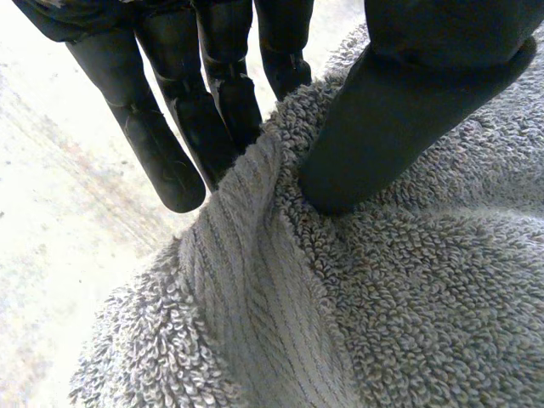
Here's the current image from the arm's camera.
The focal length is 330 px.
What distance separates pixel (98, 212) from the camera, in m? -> 0.632 m
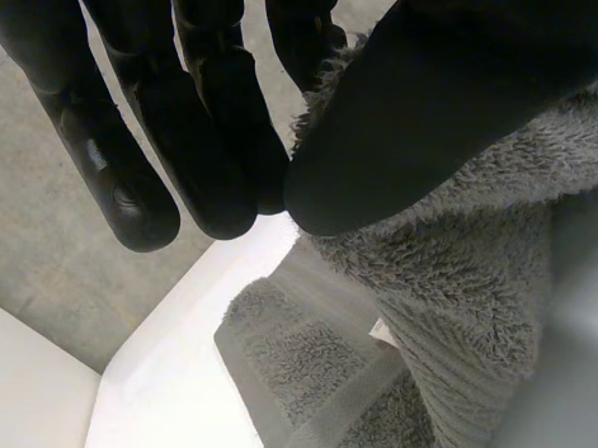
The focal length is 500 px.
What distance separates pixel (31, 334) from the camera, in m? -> 0.642 m
